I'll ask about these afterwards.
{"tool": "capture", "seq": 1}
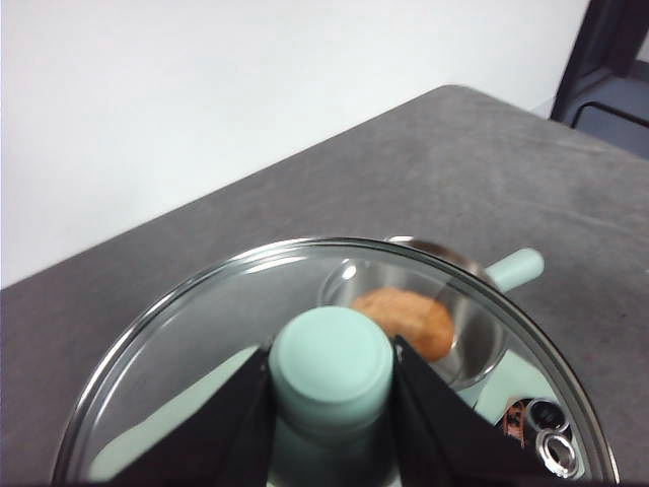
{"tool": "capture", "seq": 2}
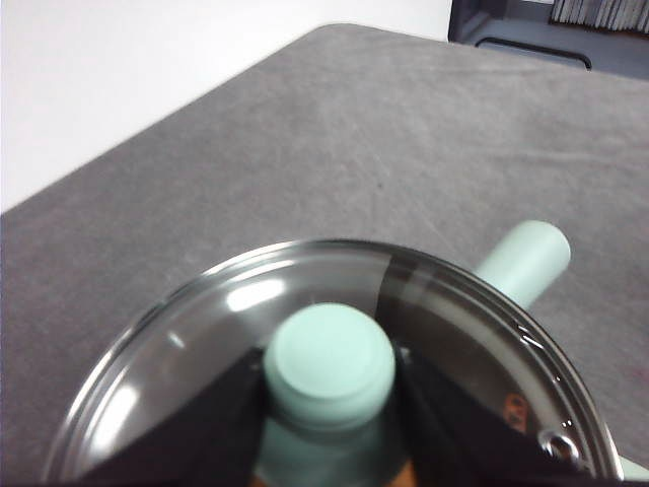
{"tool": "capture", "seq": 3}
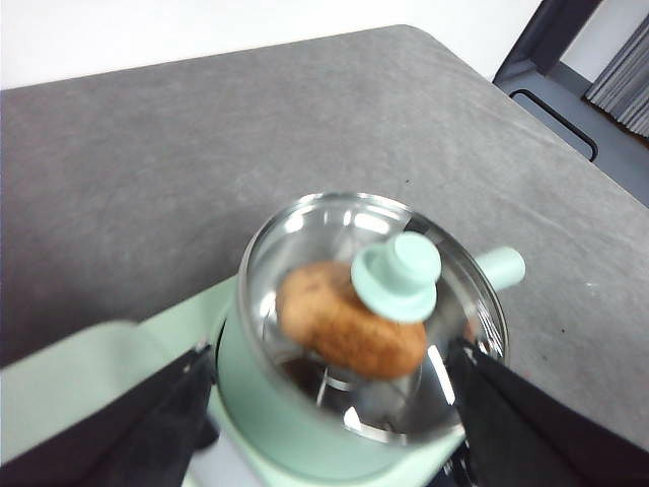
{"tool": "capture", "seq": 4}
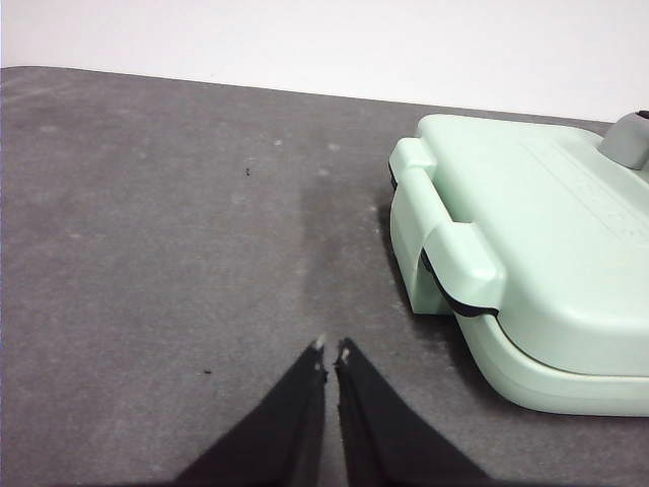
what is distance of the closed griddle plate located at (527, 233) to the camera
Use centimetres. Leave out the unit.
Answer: 24.3
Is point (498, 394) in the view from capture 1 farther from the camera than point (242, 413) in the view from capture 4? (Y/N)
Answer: N
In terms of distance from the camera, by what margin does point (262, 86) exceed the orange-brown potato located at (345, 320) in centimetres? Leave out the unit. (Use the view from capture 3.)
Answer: 34.4
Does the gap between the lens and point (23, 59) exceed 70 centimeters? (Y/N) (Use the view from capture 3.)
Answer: N
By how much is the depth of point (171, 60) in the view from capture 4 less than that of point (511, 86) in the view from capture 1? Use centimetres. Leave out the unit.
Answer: 58.0
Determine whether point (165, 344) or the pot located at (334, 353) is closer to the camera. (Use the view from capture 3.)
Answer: pot located at (334, 353)
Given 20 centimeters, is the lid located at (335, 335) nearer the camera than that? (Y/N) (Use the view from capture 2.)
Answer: Y
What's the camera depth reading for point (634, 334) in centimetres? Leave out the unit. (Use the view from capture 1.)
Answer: 53.7
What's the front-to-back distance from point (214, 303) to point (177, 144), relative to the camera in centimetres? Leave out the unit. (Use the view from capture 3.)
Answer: 10.8
